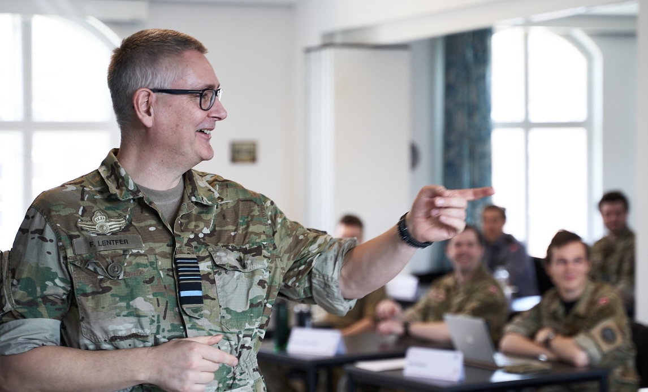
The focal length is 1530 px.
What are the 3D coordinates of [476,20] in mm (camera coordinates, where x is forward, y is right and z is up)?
(10203, 1020, 1175)

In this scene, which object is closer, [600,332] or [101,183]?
[101,183]

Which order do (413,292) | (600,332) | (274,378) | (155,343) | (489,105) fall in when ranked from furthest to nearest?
(489,105) → (413,292) → (274,378) → (600,332) → (155,343)

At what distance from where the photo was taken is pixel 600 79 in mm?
17265

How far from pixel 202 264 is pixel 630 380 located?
444cm

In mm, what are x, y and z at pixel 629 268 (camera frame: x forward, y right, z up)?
(12614, 2516, -594)

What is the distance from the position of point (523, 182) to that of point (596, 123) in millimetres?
1119

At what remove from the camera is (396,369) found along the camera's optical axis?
736 cm

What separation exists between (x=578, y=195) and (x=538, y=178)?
501 mm

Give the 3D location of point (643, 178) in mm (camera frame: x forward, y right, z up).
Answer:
(8286, 1729, 96)

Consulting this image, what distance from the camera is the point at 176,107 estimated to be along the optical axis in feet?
10.9

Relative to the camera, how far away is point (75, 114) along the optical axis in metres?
5.89

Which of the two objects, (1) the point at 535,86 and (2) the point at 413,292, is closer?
(2) the point at 413,292

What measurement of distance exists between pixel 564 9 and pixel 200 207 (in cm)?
584

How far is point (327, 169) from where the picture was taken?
1303 centimetres

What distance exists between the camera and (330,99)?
504 inches

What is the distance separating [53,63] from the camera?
5722 mm

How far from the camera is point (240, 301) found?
3306 millimetres

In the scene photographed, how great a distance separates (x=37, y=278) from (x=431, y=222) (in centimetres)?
85

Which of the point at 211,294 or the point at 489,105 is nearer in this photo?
the point at 211,294

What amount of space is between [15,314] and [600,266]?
1077cm

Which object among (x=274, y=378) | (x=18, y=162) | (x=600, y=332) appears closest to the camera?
(x=18, y=162)

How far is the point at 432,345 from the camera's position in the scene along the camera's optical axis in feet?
27.9
